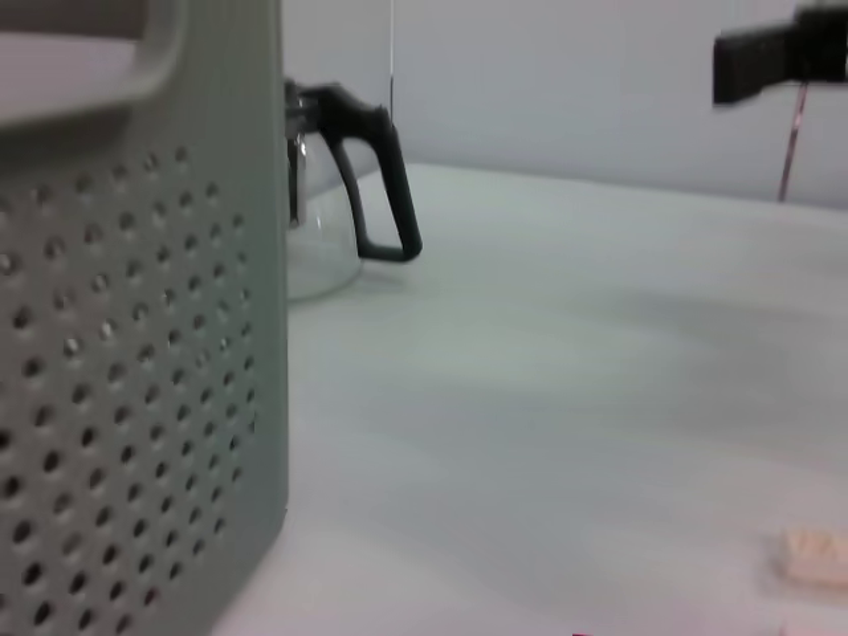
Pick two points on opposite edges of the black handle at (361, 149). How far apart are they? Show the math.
Real size ≈ 11.0 cm
Endpoints: (338, 84), (402, 261)
Size in pixels = √((402 − 338)² + (261 − 84)²) = 188 px
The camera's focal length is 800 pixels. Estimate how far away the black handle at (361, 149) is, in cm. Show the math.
Depth = focal length × real size ÷ size in pixels = 800 × 11.0 ÷ 188 = 46.8 cm
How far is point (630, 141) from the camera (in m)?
0.78
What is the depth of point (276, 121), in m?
0.22
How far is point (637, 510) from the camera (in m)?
0.31
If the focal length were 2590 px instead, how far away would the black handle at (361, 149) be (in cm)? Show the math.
Depth = focal length × real size ÷ size in pixels = 2590 × 11.0 ÷ 188 = 151.5 cm
